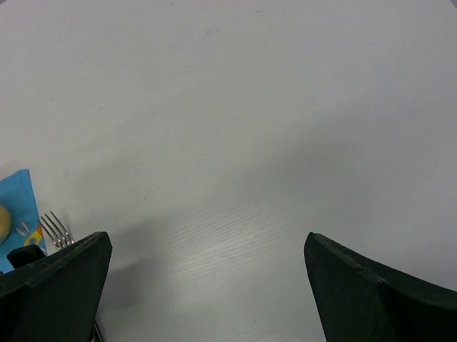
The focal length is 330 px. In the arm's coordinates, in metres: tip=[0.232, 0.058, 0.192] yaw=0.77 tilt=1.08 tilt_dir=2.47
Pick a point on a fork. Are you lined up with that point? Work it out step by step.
Fork: pixel (54, 229)
Spot straight below the gripper: (256, 253)
Error right in the picture ≈ -0.247 m
Error up in the picture ≈ 0.033 m
Picture right, in the arm's axes = (cos(yaw), sin(yaw)) = (cos(0.77), sin(0.77)) = (0.718, 0.696)
Picture up, in the arm's axes = (-sin(yaw), cos(yaw)) = (-0.696, 0.718)
Move = error right · picture right + error up · picture up = -0.247 · (0.718, 0.696) + 0.033 · (-0.696, 0.718) = (-0.200, -0.148) m
New position = tip + move = (0.232, 0.058) + (-0.200, -0.148) = (0.032, -0.090) m
Length of the move = √((-0.200)² + (-0.148)²) = 0.249 m
Lined up (within 0.02 m)? 0.249 ≥ 0.02, so no
